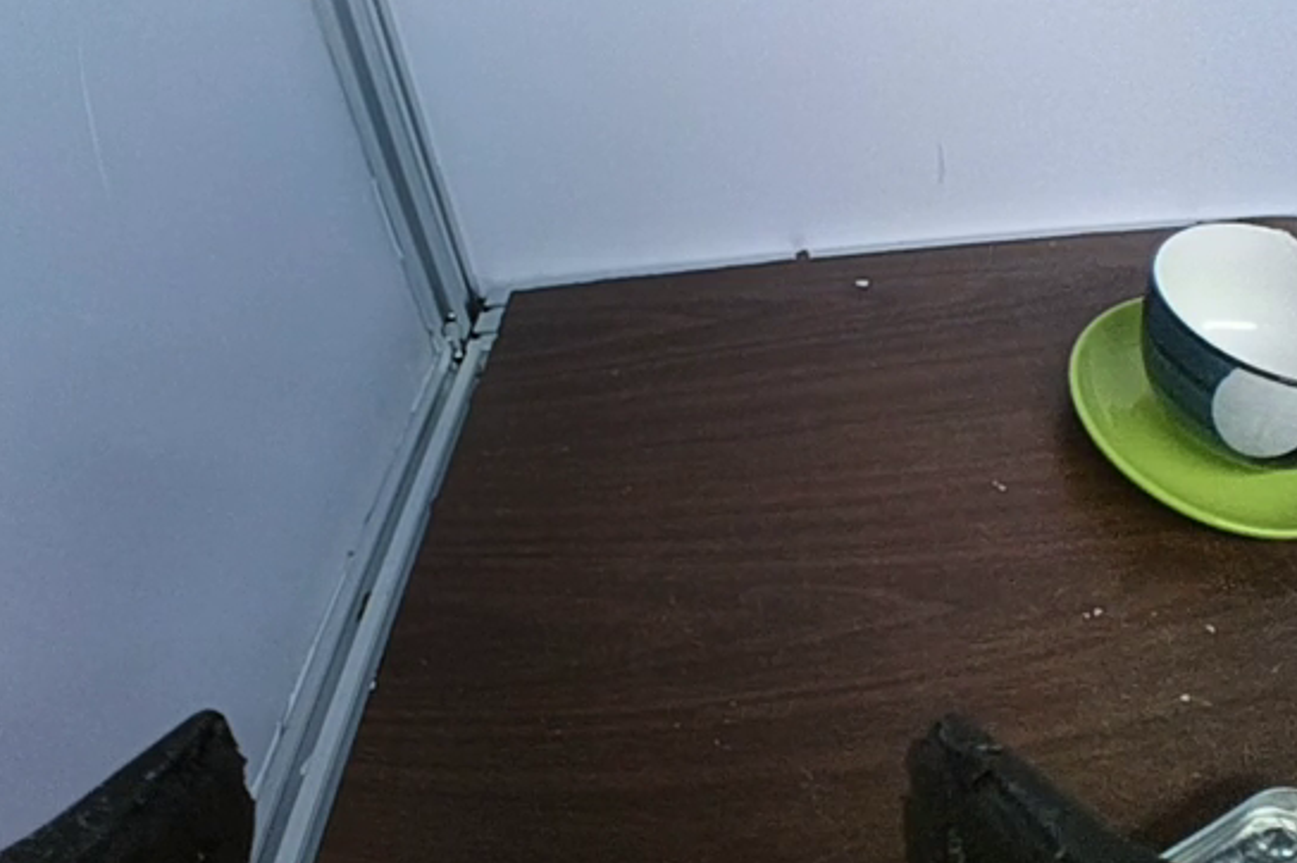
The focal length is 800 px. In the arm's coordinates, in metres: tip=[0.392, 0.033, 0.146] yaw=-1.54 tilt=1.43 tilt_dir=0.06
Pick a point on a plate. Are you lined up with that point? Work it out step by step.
Plate: pixel (1229, 497)
Where the gripper would land, going straight down: below the image
Offset right in the image ≈ 0.224 m
Offset up in the image ≈ 0.116 m
Image right, in the arm's axes = (cos(yaw), sin(yaw)) = (cos(-1.54), sin(-1.54)) = (0.031, -1.000)
Image up, in the arm's axes = (-sin(yaw), cos(yaw)) = (1.000, 0.031)
Move = offset right × image right + offset up × image up = 0.224 × (0.031, -1.000) + 0.116 × (1.000, 0.031) = (0.123, -0.220) m
New position = tip + move = (0.392, 0.033) + (0.123, -0.220) = (0.515, -0.187) m
Length of the move = √(0.123² + (-0.220)²) = 0.252 m
Lined up (within 0.02 m)? 0.252 ≥ 0.02, so no
